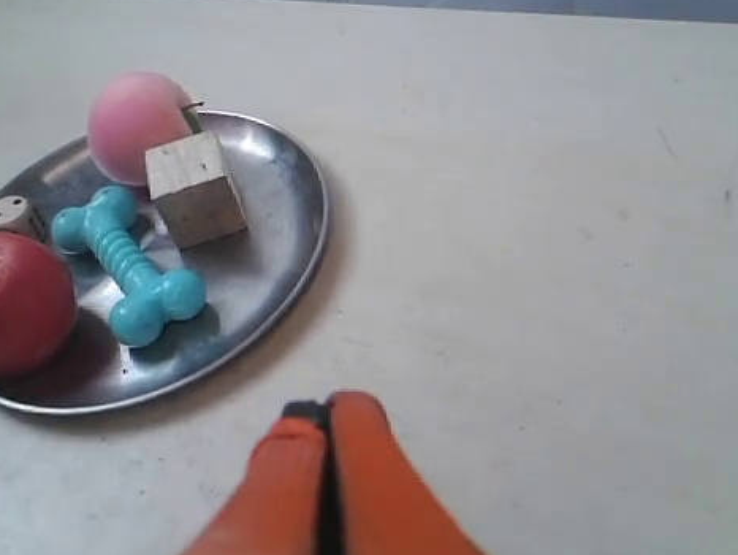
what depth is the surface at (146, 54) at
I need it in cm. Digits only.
68.9

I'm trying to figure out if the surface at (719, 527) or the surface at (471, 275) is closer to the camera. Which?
surface at (719, 527)

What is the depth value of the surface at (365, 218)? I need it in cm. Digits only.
50.5

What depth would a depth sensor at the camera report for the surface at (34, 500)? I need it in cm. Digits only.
40.9

